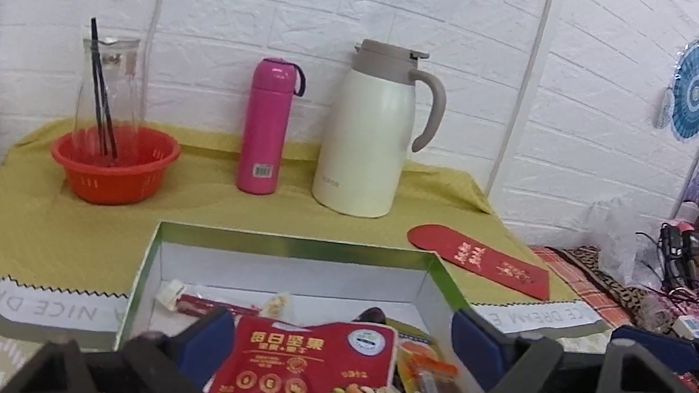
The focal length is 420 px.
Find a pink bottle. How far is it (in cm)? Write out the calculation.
Position in the image: (272, 92)
Endpoints: (259, 194), (283, 60)
Size in pixels = sqrt((283 - 259)**2 + (194 - 60)**2) = 136 px
Real size ~ 20.1 cm
Depth = focal length * real size / size in pixels = 420 * 20.1 / 136 = 62.1 cm
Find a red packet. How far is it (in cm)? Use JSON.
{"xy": [461, 250], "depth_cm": 60.7}
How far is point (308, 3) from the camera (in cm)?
58.7
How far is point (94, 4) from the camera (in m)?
0.487
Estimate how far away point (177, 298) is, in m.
0.359
